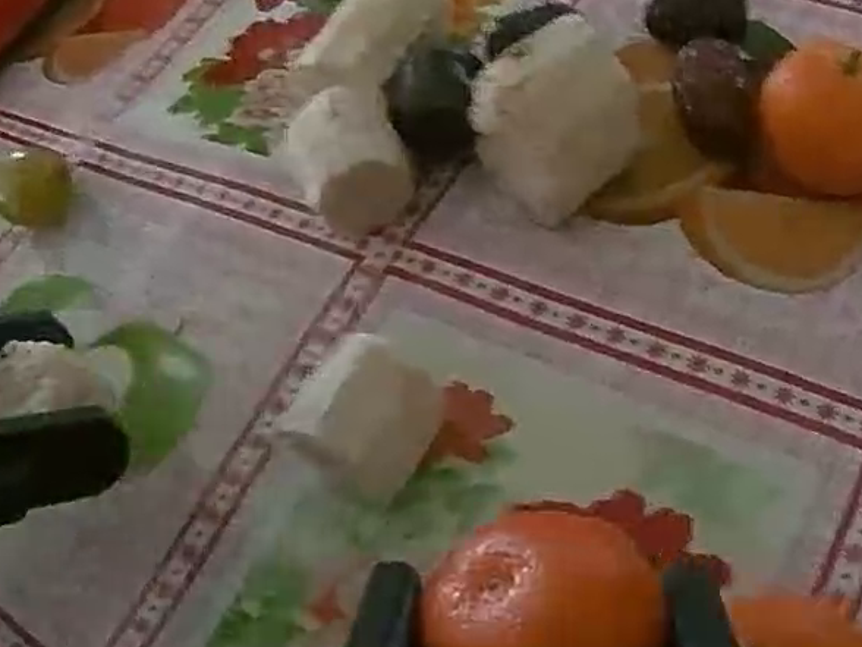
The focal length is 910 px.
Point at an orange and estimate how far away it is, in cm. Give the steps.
Pixel: (547, 606)
Edge pixels: (420, 641), (666, 641)
Size in the image = 666 - 420 = 246 px
Physical size: about 2.9 cm
Depth = focal length * physical size / size in the image = 910 * 2.9 / 246 = 10.7 cm
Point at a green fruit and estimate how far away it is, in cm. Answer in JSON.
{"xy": [27, 182], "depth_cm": 22.1}
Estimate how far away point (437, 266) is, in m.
0.20
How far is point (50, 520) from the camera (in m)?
0.18
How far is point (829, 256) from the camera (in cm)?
18.5
